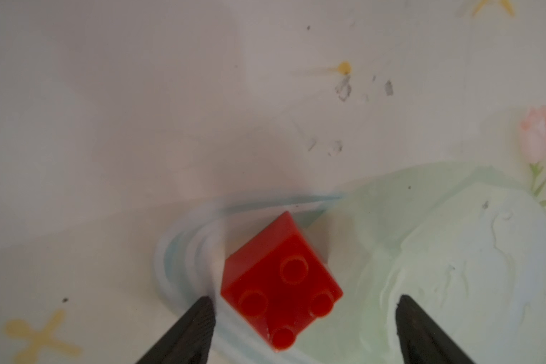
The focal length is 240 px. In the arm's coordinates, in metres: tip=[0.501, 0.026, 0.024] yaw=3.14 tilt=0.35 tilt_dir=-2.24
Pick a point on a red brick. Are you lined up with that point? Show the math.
Red brick: at (279, 283)
Spot straight below the gripper: (307, 311)
Offset right in the picture ≈ -0.011 m
Offset up in the picture ≈ 0.016 m
Picture right, in the arm's axes = (cos(yaw), sin(yaw)) = (cos(3.14), sin(3.14)) = (-1.000, 0.002)
Picture up, in the arm's axes = (-sin(yaw), cos(yaw)) = (-0.002, -1.000)
Move = offset right · picture right + offset up · picture up = -0.011 · (-1.000, 0.002) + 0.016 · (-0.002, -1.000) = (0.011, -0.016) m
Goal = tip + move = (0.501, 0.026) + (0.011, -0.016) = (0.512, 0.010) m
Distance to move = √(0.011² + (-0.016)²) = 0.019 m
Lined up (within 0.02 m)? 0.019 < 0.02, so yes
